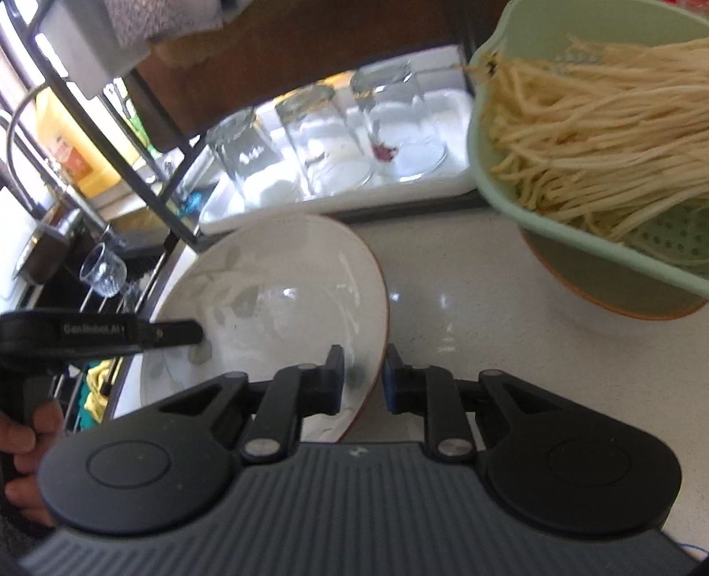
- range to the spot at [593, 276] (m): 0.093
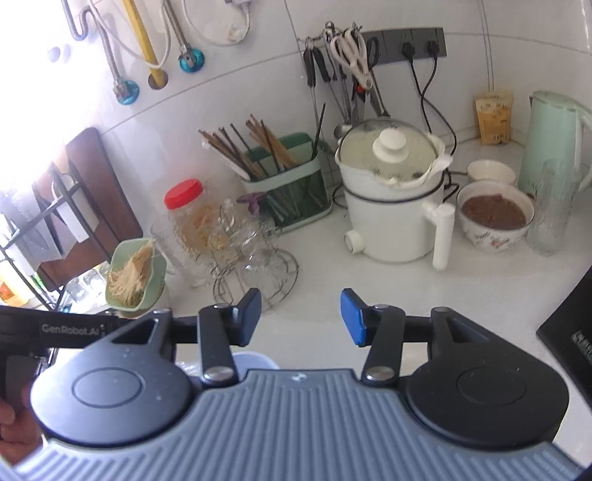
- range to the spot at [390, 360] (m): 0.060
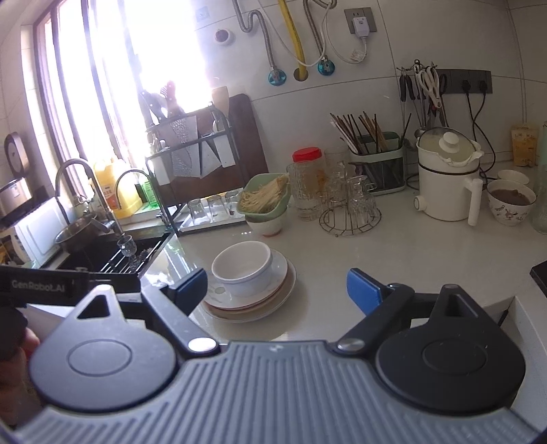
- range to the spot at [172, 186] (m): 0.812
